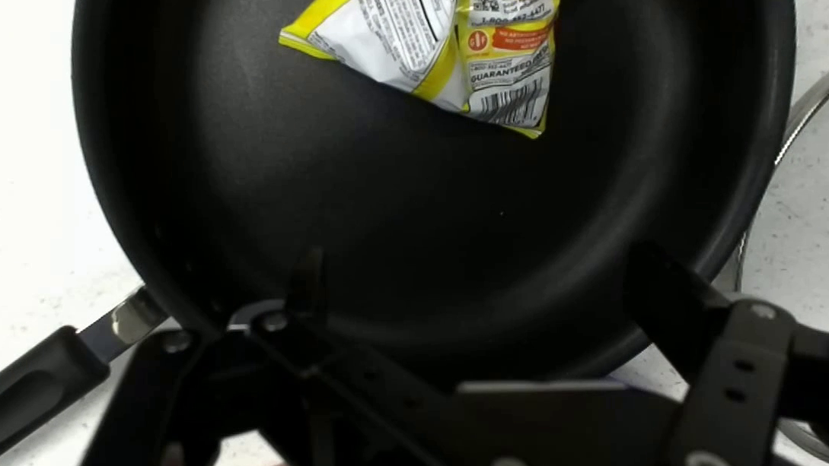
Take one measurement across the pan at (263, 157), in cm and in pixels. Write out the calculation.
True size ~ 27.6 cm
Opposite edges: (86, 160), (773, 160)
Size in the image = 773 - 86 = 687 px
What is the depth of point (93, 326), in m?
0.214
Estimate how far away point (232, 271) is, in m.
0.258
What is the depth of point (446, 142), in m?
0.271
